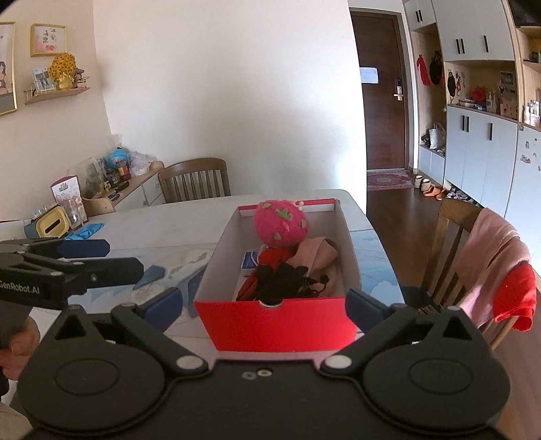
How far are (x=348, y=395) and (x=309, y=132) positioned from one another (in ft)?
4.866

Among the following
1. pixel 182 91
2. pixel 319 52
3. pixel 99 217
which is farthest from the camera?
pixel 182 91

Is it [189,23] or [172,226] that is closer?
[172,226]

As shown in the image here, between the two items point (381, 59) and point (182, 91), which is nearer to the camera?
point (182, 91)

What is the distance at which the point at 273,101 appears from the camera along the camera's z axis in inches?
50.99

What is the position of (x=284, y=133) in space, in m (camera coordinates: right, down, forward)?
(0.104, -0.570, 1.388)

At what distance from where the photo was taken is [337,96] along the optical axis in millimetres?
1249

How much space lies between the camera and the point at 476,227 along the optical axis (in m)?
0.487

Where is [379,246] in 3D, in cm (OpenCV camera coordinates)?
(24.7, 3.2, 50.8)

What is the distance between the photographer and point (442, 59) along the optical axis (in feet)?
5.051

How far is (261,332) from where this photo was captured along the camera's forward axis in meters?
0.309

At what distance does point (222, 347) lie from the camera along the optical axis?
13.21 inches

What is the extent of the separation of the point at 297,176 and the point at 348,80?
0.671 meters

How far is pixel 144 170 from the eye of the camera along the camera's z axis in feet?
4.629

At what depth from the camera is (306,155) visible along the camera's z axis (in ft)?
4.731

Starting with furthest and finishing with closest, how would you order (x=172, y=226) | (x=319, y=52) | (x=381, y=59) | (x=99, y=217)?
(x=381, y=59) → (x=319, y=52) → (x=99, y=217) → (x=172, y=226)

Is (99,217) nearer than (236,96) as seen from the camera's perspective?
Yes

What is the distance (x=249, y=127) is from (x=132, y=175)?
78.2 cm

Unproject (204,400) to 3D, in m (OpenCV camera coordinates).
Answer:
(-0.012, 0.034, 0.042)

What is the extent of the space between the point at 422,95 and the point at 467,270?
9.065 ft

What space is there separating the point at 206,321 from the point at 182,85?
1.431 meters

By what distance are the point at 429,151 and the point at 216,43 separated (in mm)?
2488

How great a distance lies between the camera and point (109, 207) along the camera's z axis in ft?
3.259
